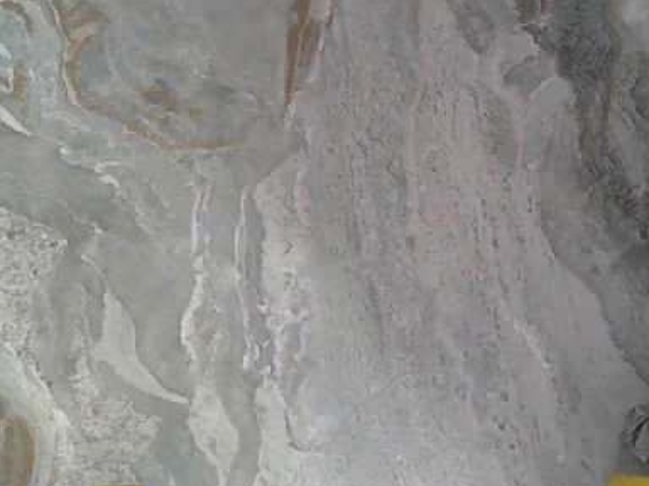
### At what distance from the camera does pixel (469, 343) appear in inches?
Pixel (469, 343) sits 8.7 in from the camera.

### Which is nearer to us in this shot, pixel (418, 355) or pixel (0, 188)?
Measured from the camera, the closer of pixel (418, 355) and pixel (0, 188) is pixel (0, 188).

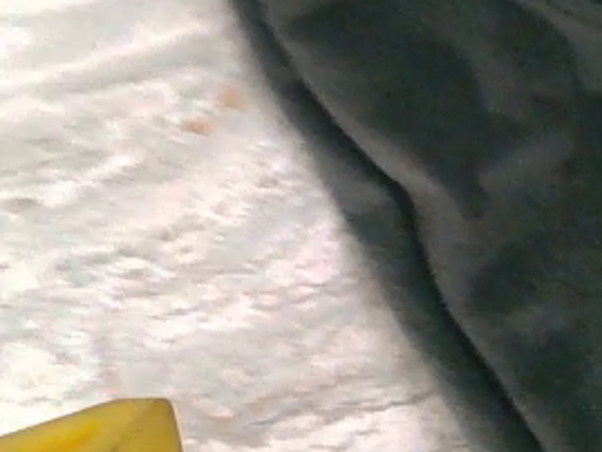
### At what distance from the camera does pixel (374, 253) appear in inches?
Pixel (374, 253) sits 6.8 in from the camera.

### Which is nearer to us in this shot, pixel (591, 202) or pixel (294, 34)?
Measured from the camera, the closer of pixel (591, 202) and pixel (294, 34) is pixel (294, 34).

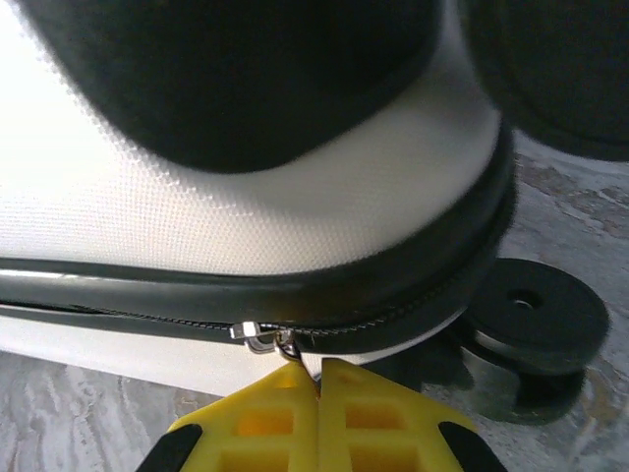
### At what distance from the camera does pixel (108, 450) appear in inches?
Pixel (108, 450) sits 7.1 in from the camera.

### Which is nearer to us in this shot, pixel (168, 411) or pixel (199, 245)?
Measured from the camera, the closer of pixel (168, 411) and pixel (199, 245) is pixel (199, 245).

